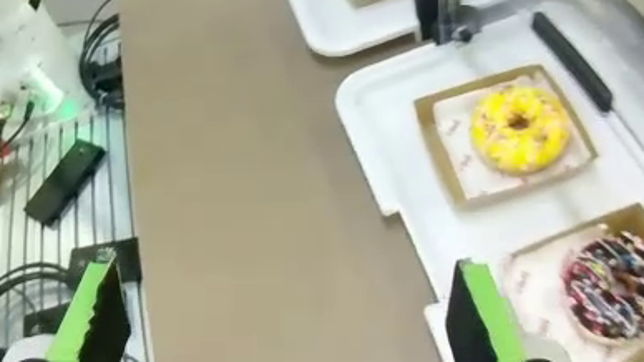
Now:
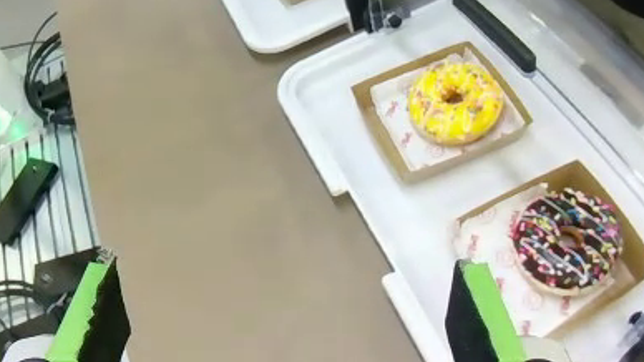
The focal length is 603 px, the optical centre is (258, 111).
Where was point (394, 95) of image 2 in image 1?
[457, 113]
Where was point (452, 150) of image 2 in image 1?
[512, 179]
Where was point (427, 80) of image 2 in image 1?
[493, 102]
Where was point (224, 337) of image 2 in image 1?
[254, 351]
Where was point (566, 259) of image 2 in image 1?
[616, 308]
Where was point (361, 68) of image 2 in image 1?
[425, 82]
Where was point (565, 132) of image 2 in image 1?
[630, 171]
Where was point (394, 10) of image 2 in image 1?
[465, 24]
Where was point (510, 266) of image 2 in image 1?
[557, 307]
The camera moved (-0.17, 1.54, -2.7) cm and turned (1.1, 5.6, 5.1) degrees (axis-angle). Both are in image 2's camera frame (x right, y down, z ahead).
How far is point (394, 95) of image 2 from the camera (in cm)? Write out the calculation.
Match in image 1: (457, 113)
Lens distortion: too large to triangulate
Depth ≈ 63.2 cm
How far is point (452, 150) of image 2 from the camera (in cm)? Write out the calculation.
Match in image 1: (512, 179)
Lens distortion: too large to triangulate
Depth ≈ 57.1 cm
